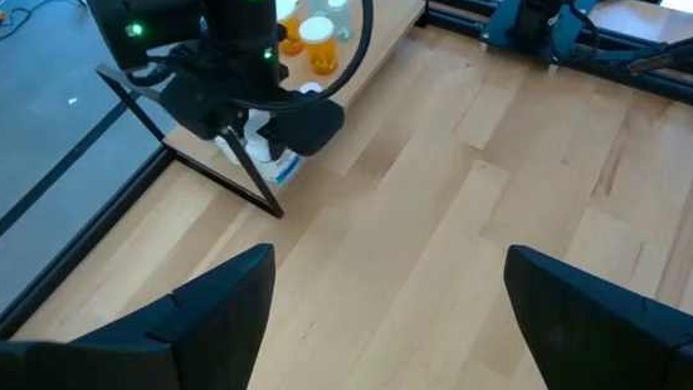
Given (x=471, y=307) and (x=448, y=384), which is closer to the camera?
(x=448, y=384)

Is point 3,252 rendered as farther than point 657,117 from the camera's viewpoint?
Yes

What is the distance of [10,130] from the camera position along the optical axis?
6.378 ft

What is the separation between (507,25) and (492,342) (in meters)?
0.46

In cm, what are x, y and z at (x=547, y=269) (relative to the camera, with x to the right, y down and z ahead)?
(4.4, 1.6, 8.7)

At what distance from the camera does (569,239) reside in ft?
1.53

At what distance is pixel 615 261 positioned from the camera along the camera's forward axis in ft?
1.47

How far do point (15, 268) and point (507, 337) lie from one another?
1843 millimetres

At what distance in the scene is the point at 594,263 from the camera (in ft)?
1.47

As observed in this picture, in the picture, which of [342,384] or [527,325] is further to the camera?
[342,384]

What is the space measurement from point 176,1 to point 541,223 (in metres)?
0.43

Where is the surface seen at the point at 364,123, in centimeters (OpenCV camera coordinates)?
(2.6, -10.2, 59.0)

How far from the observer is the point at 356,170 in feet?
1.81

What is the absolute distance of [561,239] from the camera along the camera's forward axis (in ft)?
1.53

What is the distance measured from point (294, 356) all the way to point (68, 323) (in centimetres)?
29.3

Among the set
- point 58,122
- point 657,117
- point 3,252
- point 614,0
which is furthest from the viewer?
point 58,122

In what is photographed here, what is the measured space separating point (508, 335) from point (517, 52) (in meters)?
0.41

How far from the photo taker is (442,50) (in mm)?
638

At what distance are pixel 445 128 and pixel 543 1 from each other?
210 mm

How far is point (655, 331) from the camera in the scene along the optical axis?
6.2cm

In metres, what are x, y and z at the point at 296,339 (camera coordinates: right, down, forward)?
(-0.056, 0.162, 0.456)

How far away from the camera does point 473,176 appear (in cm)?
52.4

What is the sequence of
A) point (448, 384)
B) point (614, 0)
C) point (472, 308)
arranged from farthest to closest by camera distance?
point (614, 0)
point (472, 308)
point (448, 384)
